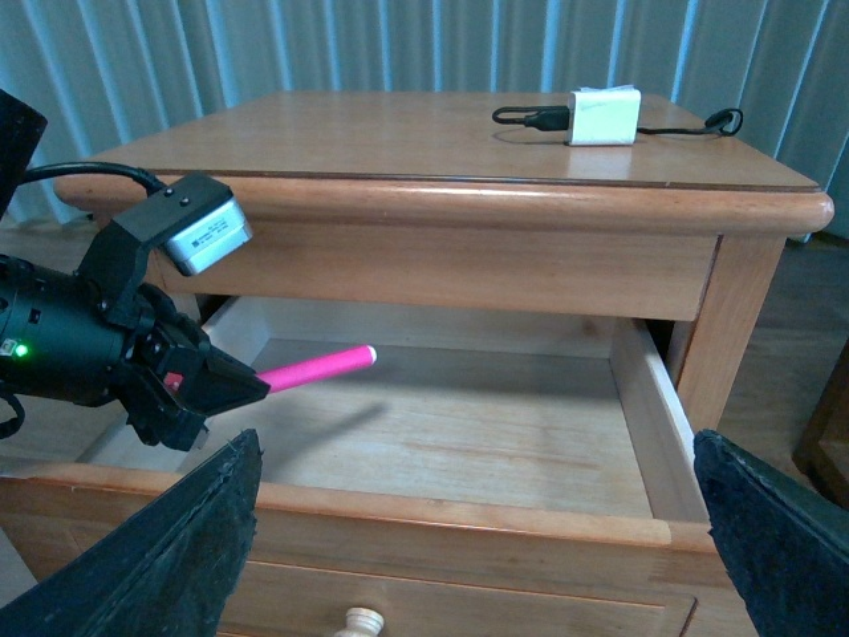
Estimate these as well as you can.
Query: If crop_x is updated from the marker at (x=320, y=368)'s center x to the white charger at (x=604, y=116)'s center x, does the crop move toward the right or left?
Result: right
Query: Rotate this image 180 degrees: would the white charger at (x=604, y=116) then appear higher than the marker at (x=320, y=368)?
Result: no
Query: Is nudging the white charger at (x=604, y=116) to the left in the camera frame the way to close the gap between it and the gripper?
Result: yes
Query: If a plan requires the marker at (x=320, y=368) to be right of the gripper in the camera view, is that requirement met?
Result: no
